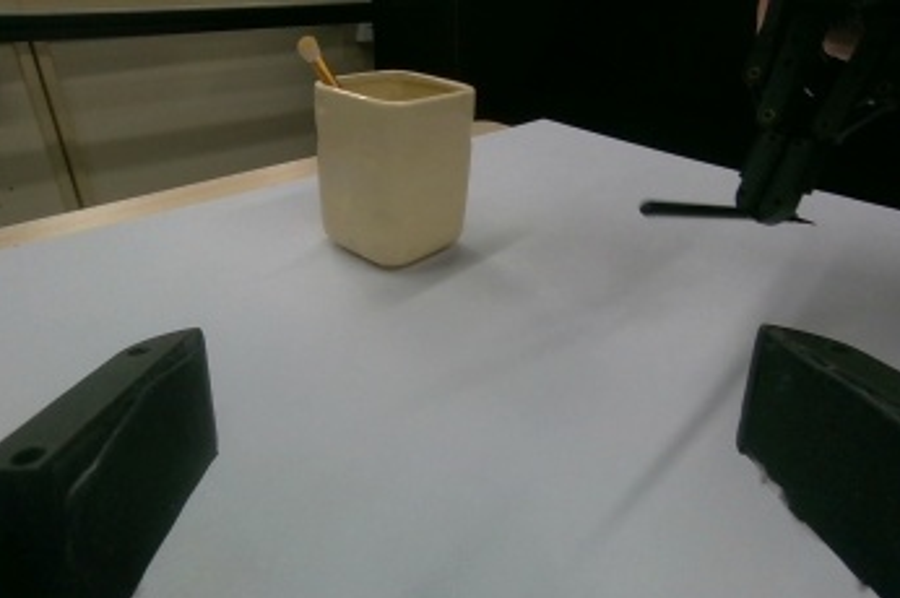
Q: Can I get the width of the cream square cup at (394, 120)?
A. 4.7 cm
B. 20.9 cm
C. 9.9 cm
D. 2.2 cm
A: C
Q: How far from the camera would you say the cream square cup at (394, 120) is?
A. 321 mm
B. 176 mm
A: A
